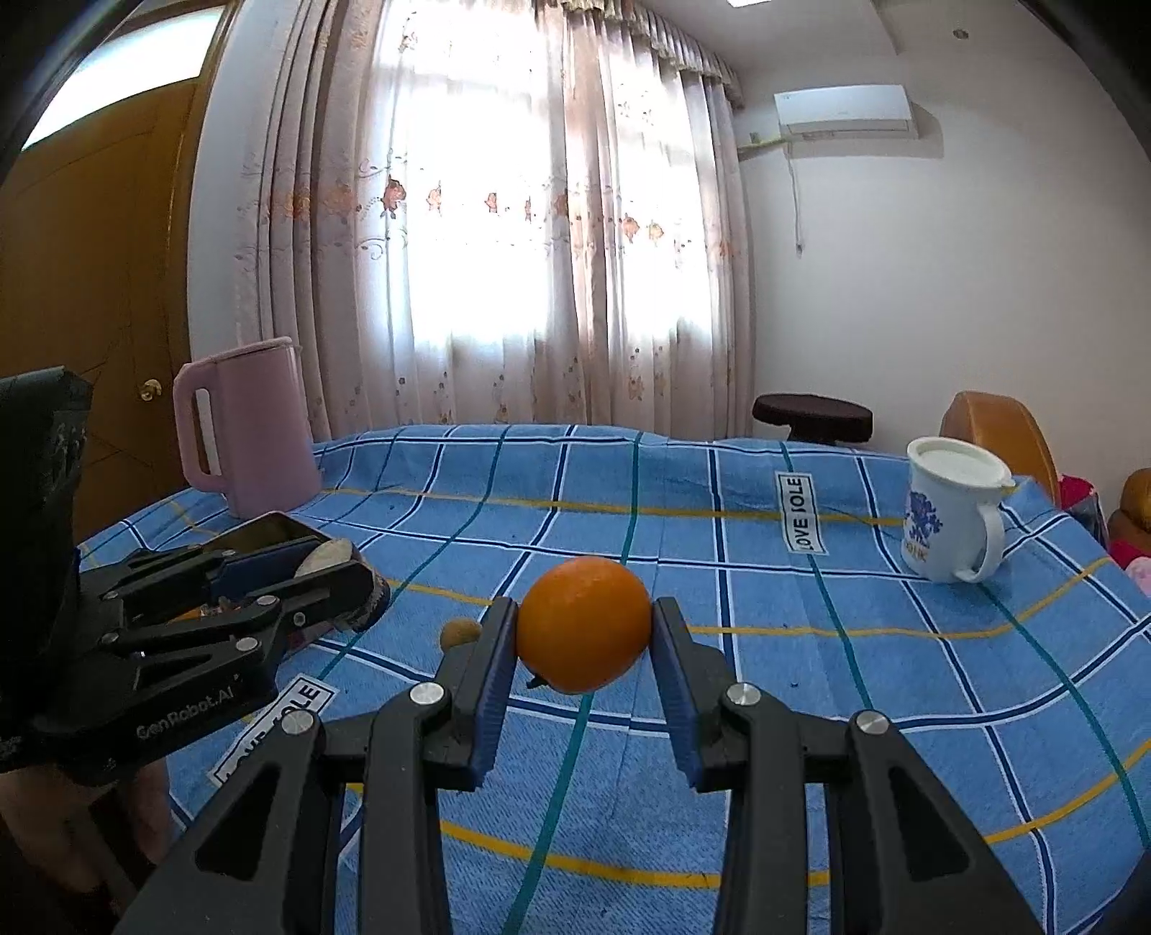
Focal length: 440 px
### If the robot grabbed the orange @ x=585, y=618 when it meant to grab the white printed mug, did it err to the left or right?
left

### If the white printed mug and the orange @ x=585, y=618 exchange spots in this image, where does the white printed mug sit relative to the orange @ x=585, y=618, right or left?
left

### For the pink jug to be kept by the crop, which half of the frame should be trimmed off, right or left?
right

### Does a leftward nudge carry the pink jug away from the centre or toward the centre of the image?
away from the centre

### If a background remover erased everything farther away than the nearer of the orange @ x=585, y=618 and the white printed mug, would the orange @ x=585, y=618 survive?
yes

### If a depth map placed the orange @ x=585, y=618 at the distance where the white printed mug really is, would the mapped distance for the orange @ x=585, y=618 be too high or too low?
too high

